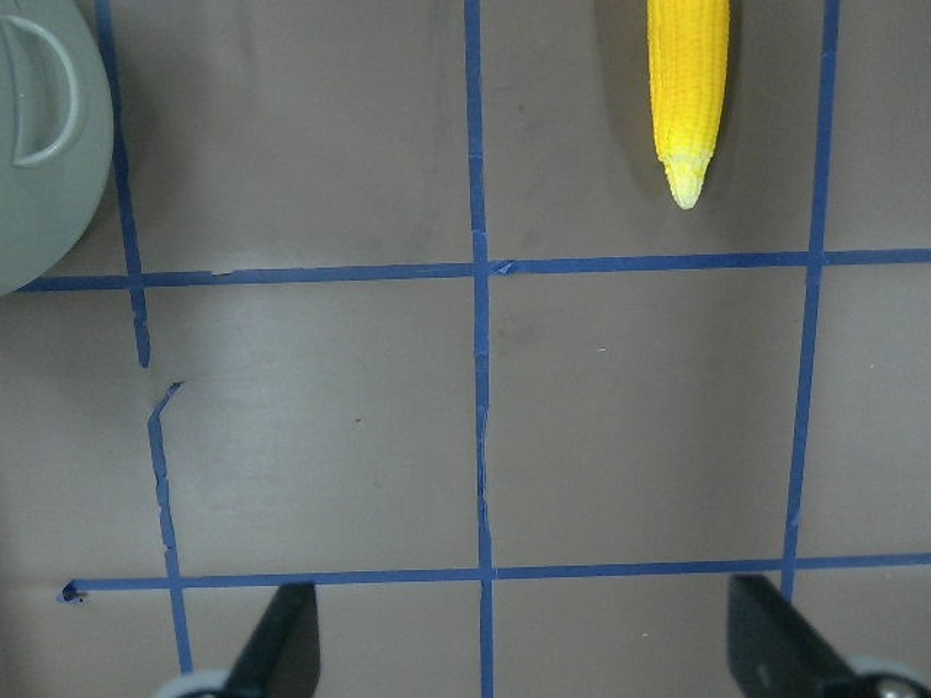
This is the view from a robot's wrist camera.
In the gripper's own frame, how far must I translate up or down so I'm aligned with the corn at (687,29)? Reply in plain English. Go 225 mm up.
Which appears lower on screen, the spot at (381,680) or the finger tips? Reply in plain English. The spot at (381,680) is lower in the picture.
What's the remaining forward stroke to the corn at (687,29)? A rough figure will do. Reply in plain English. 272 mm ahead.
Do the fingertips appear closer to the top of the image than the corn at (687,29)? No.
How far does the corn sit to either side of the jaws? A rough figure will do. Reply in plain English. Around 118 mm to the right.
